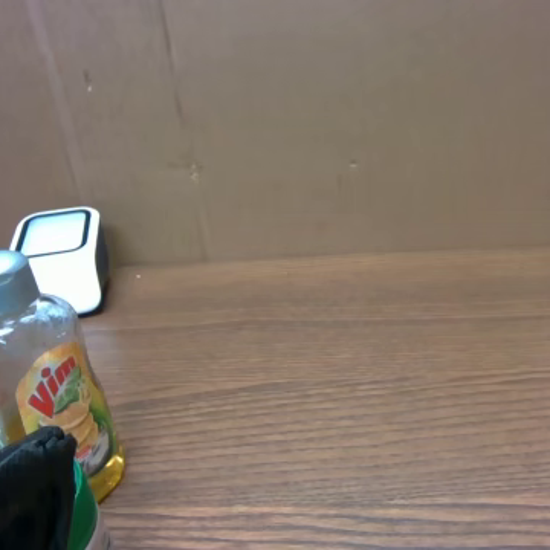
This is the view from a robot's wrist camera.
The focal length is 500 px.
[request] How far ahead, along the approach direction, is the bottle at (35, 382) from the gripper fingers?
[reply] 5.6 inches
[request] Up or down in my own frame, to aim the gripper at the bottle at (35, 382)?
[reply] down
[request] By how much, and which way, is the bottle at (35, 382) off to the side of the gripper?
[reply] left by 6.3 inches
